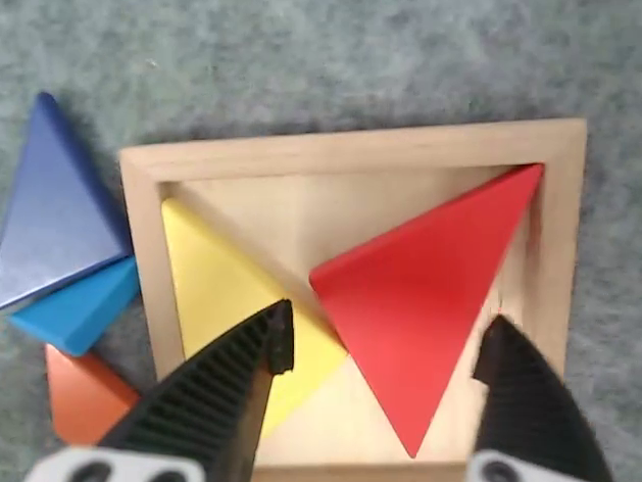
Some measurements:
Say whether point (199,366) is located less than 7 cm from the camera that shot this. Reply YES or NO. -> NO.
Say how far point (261,162) is from point (569,396). Use centimeters. Tell me briefly. -> Roughly 8.8 cm.
Depth to point (569,396), please. Use centimeters. Tell me briefly. -> It's about 8.9 cm away.
How far back from the lens is point (261,162) in centimeters? Tell me briefly. -> The depth is 12.1 cm.
How far off is point (216,391) from point (199,366) in centimeters? Tell me briefly. -> I'd say 0.8 cm.
